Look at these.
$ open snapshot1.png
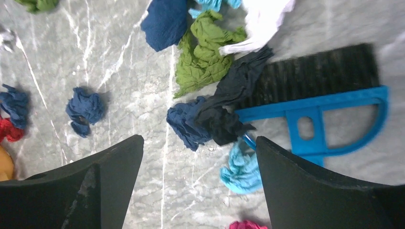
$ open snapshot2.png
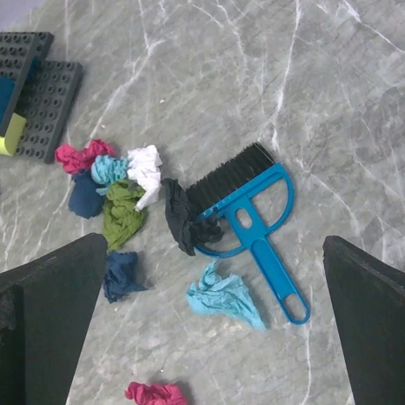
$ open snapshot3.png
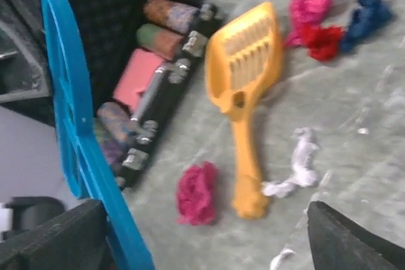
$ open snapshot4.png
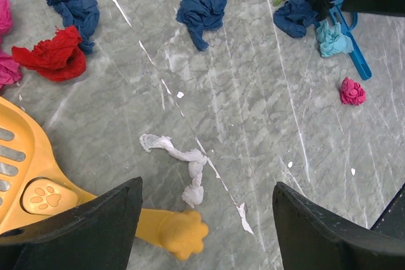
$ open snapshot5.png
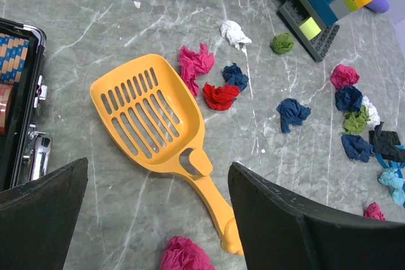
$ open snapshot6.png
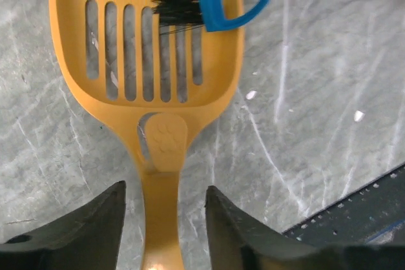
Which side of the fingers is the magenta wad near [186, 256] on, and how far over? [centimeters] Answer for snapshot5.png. Right 2.4 cm
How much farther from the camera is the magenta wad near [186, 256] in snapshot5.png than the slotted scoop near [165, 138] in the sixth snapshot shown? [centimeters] 9.6 cm
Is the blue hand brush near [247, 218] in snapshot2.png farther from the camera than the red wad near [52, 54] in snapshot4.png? Yes
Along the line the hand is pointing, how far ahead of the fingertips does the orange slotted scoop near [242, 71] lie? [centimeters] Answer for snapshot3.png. 30.6 cm
